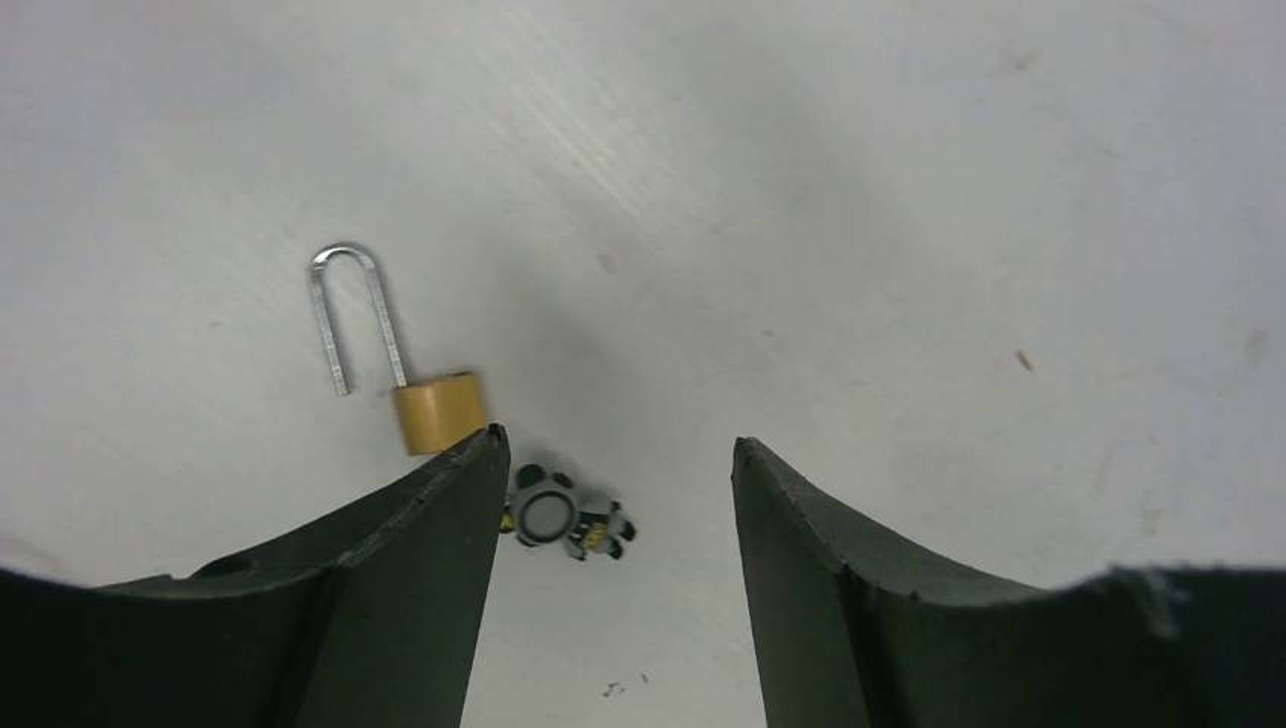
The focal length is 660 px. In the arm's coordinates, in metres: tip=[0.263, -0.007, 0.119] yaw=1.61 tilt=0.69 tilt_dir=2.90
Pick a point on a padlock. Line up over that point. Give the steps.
Padlock: pixel (440, 405)
Where the gripper would land: (567, 353)
Gap right in the image ≈ -0.048 m
Gap up in the image ≈ -0.015 m
Image right, in the arm's axes = (cos(yaw), sin(yaw)) = (cos(1.61), sin(1.61)) = (-0.039, 0.999)
Image up, in the arm's axes = (-sin(yaw), cos(yaw)) = (-0.999, -0.039)
Move = gap right * image right + gap up * image up = -0.048 * (-0.039, 0.999) + (-0.015) * (-0.999, -0.039) = (0.017, -0.047) m
New position = tip + move = (0.263, -0.007) + (0.017, -0.047) = (0.280, -0.054) m
Distance to move = sqrt(0.017^2 + (-0.047)^2) = 0.050 m
Lined up to begin with (within 0.02 m)? 0.050 >= 0.02, so no
